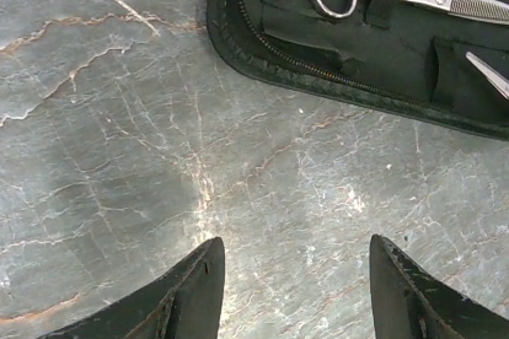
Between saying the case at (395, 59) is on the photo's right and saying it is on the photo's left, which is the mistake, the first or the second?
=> the second
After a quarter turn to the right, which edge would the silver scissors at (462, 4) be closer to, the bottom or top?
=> bottom
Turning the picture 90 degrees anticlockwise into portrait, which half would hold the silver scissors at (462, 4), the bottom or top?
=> top
